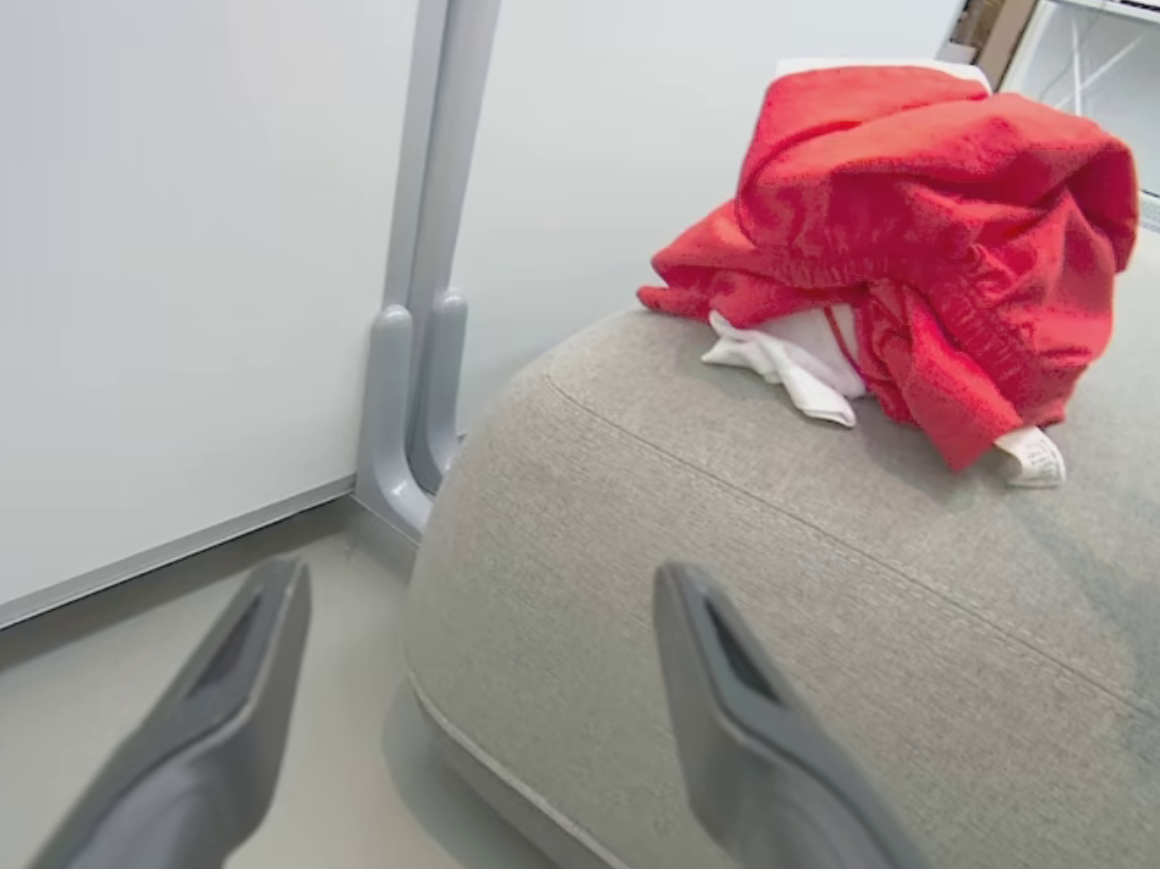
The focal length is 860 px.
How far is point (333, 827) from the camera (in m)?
0.576
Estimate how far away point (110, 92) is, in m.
0.460
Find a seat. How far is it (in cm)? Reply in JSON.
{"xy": [1088, 781], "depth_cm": 30.5}
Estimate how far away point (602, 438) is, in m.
0.415
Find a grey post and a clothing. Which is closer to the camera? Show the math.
Grey post: at (430, 287), depth ~ 73.1 cm
Clothing: at (912, 234), depth ~ 34.7 cm
Comparison: 34.7 < 73.1
Closer to the camera: clothing
